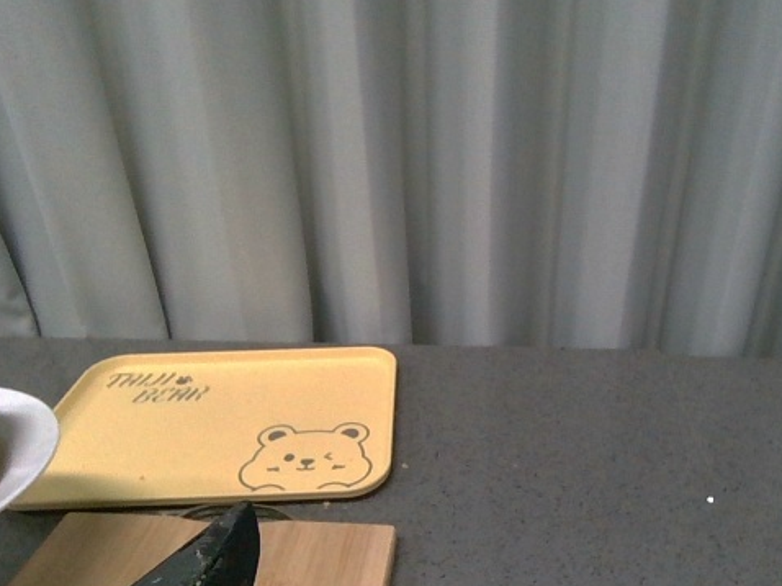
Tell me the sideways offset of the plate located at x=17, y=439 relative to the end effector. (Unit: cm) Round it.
Left by 27 cm
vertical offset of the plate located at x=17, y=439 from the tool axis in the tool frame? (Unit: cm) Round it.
Down by 16 cm
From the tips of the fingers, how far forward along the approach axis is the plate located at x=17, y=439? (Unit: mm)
238 mm
